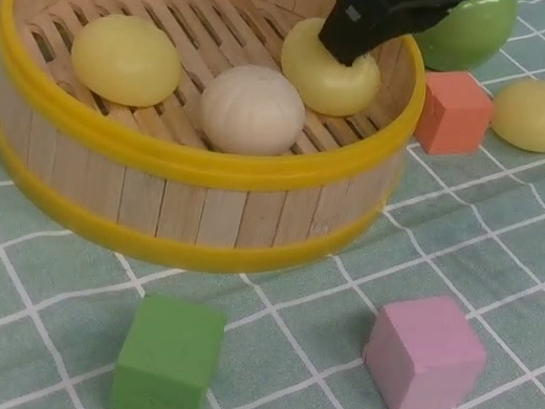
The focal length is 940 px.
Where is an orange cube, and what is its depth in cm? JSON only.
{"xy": [459, 106], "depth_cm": 53.8}
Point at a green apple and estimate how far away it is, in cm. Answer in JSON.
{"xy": [463, 41], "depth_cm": 60.8}
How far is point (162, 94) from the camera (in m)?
0.467
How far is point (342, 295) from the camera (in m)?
0.445
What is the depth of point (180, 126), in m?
0.467
